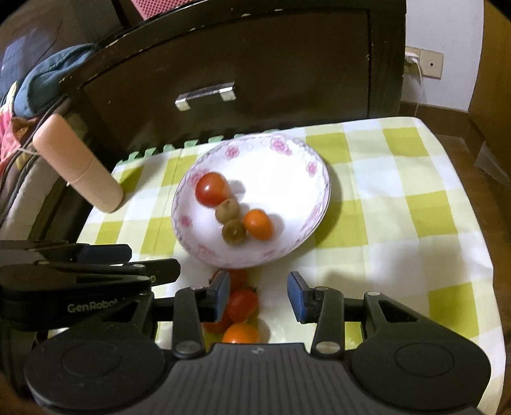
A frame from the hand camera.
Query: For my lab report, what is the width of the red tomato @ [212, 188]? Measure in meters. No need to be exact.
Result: Around 0.04 meters across.
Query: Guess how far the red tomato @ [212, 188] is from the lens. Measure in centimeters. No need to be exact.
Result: That's 26 centimeters.
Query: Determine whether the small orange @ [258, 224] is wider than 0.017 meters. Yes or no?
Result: Yes
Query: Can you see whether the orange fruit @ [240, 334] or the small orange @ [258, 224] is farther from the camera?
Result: That would be the small orange.
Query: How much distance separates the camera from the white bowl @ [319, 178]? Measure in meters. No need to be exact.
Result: About 0.25 meters from the camera.
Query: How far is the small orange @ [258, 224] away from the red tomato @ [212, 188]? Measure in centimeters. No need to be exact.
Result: About 7 centimeters, straight-line.
